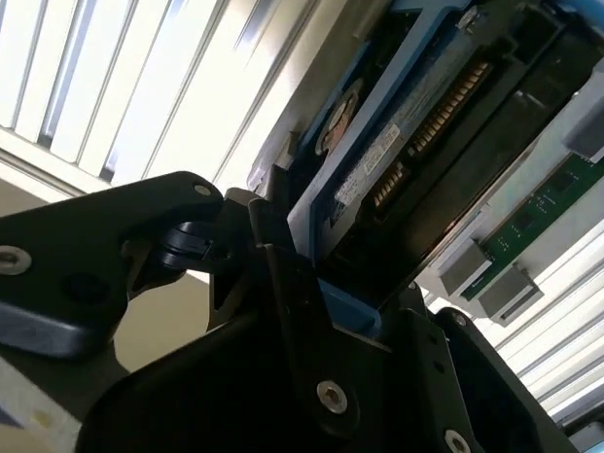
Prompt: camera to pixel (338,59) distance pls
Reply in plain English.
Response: From the lens, pixel (338,59) is about 20.6cm away.

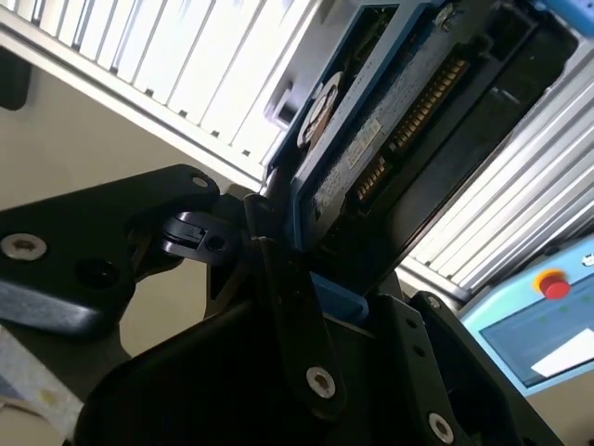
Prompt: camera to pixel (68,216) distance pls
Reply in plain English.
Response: From the lens, pixel (68,216) is about 7.6cm away.

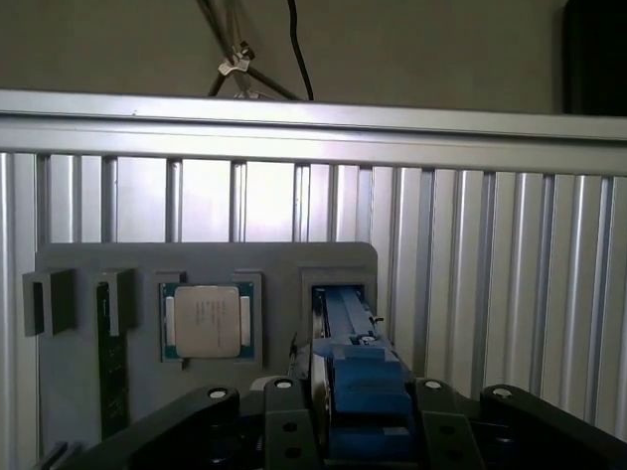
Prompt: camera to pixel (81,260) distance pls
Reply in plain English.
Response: From the lens, pixel (81,260) is about 23.5cm away.

